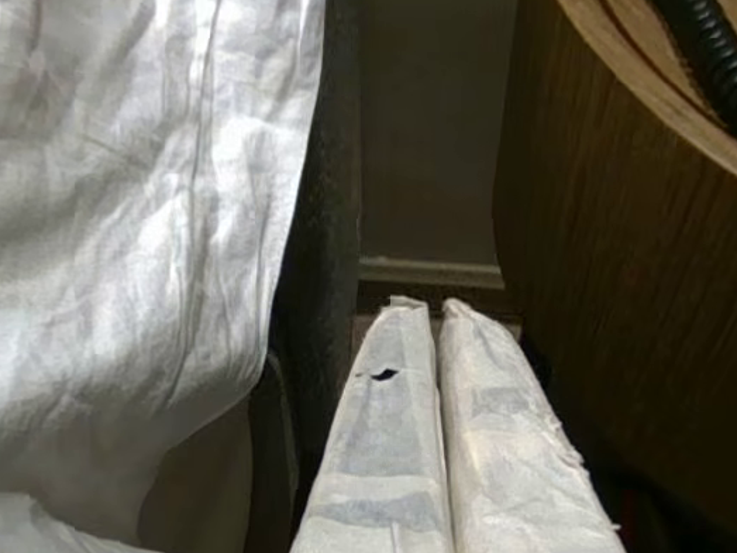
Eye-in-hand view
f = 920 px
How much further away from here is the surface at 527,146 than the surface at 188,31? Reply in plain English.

The additional distance from the camera to the surface at 527,146, beyond the surface at 188,31, is 7.7cm.

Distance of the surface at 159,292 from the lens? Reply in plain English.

Seen from the camera, the surface at 159,292 lies at a depth of 25.8cm.

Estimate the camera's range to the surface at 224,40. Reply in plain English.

Seen from the camera, the surface at 224,40 lies at a depth of 31.4cm.

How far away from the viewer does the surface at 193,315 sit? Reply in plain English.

As far as I can tell, the surface at 193,315 is 26.7cm from the camera.

